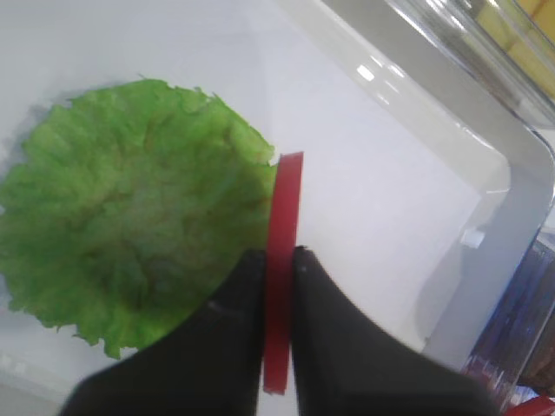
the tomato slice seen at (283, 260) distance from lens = 116 mm
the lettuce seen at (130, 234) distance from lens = 181 mm
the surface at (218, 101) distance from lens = 179 mm
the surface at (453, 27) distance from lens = 206 mm
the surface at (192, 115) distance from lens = 178 mm
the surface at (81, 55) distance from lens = 181 mm
